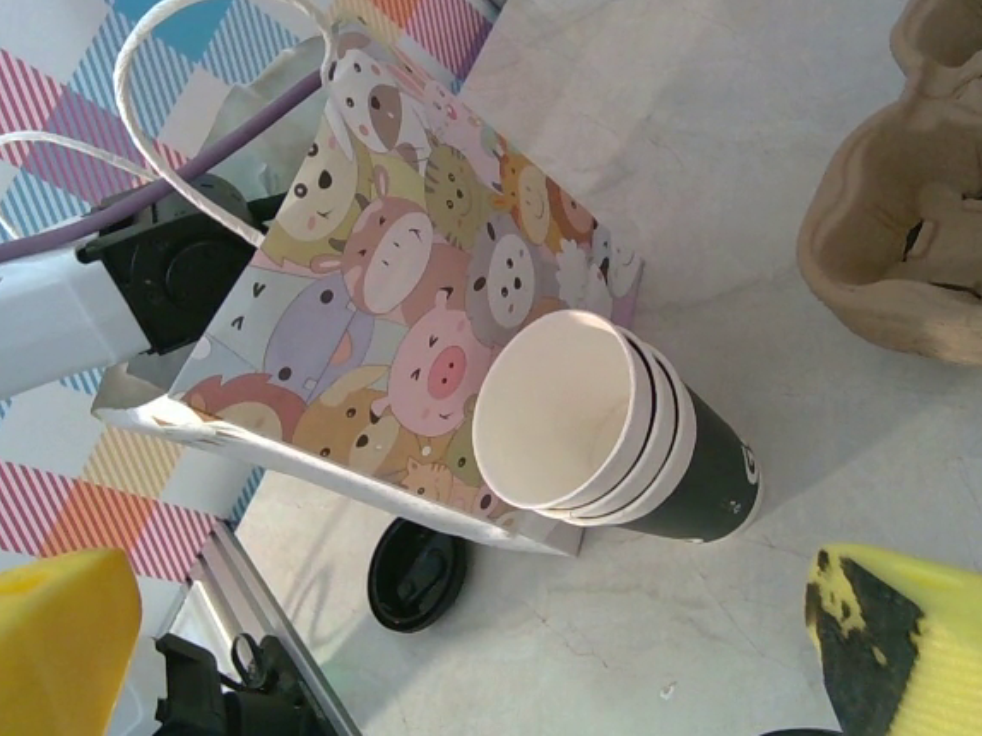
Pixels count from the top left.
**If the picture were rotated 90 degrees to the right, would the brown pulp cup carrier sit below or above the apparent white cup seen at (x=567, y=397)?**
below

**If the items were numbered upward starting from the bottom of the picture, which of the apparent white cup or the brown pulp cup carrier gets the smaller number?**
the apparent white cup

**Which of left or right would make the claim 'the apparent white cup isn't on the gripper's ___' the truth, judging by the camera view?**
left

**Splitting the photo down the middle, which half would be wrong to throw away if the brown pulp cup carrier is needed, left or right?**
right

